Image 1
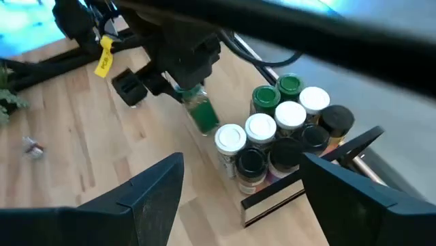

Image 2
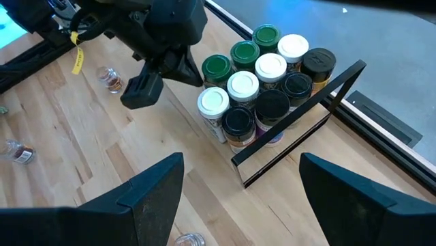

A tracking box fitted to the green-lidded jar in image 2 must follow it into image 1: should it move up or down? down
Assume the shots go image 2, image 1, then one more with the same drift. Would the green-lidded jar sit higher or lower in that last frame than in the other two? lower
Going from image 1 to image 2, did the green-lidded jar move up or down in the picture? up
